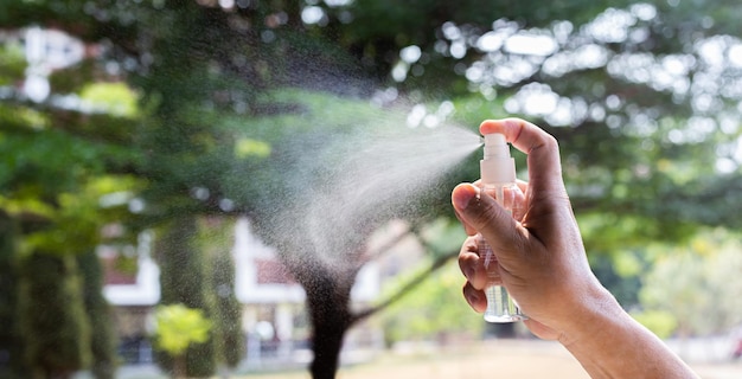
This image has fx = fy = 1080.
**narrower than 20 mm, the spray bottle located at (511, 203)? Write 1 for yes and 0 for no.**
0

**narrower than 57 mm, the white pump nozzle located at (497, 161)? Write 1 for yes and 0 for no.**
1

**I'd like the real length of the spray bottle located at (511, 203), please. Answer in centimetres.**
I'd guess 12.2 cm.

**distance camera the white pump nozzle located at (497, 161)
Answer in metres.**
0.701 m.

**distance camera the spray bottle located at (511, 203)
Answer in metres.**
About 0.708 m from the camera.

